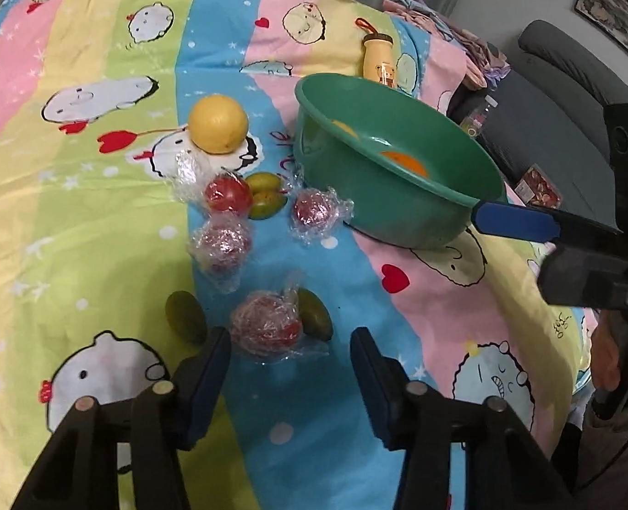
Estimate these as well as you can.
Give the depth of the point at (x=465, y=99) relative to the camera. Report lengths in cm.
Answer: I'd estimate 68.7 centimetres.
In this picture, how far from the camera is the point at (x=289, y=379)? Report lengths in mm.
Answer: 131 millimetres or so.
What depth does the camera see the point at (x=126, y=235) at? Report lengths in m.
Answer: I'd estimate 0.148 metres.
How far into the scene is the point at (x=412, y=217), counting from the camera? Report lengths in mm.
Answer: About 186 millimetres from the camera.
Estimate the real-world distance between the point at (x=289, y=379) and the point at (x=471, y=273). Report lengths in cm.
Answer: approx 19.4 centimetres
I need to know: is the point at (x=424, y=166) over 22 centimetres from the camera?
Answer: yes
